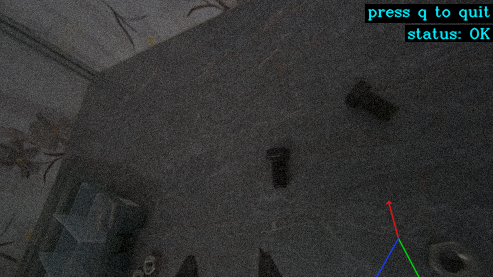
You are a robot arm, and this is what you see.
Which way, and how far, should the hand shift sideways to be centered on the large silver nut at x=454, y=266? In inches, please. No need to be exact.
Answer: right: 6
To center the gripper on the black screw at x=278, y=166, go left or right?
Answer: right
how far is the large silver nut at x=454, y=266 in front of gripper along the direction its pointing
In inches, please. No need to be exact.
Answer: 1
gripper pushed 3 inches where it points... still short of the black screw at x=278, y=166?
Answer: yes
